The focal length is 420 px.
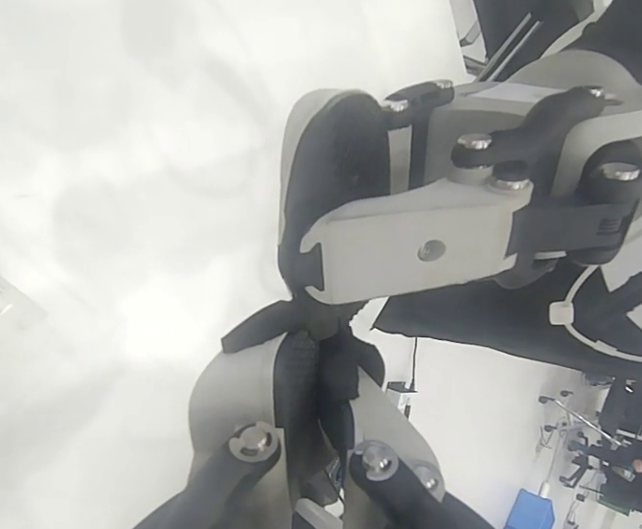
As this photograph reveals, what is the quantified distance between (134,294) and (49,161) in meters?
0.075

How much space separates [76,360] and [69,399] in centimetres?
2.2

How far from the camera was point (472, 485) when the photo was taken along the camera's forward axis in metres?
2.366

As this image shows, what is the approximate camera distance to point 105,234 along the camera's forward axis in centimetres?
23.6

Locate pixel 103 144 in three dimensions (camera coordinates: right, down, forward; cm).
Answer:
(-11.2, -5.8, 23.6)

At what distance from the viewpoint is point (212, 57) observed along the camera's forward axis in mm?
280

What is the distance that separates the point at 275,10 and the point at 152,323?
0.702 feet

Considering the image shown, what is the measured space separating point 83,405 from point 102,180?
122mm

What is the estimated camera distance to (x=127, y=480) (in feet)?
0.799

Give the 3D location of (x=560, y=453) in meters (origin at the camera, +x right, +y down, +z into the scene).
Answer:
(2.115, 1.685, 3.508)

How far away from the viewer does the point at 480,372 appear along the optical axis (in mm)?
2287

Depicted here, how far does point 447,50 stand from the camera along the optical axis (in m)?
0.459

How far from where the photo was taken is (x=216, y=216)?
0.930 feet

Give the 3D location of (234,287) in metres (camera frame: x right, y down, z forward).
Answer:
(-0.060, 0.019, 0.294)

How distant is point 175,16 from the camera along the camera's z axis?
0.263m

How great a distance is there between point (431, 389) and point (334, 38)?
5.802 feet

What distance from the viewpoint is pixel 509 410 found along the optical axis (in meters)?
2.693
